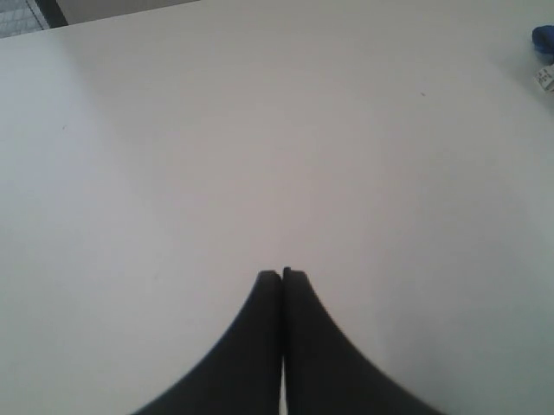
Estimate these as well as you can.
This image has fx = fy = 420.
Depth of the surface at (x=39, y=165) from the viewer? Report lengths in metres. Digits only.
0.414
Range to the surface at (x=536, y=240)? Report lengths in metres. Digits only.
0.263
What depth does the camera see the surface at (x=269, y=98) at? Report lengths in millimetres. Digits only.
431
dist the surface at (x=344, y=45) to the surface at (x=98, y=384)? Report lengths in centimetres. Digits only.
40.4
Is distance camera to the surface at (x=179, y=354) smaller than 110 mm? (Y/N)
N
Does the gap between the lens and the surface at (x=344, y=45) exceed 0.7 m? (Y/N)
N
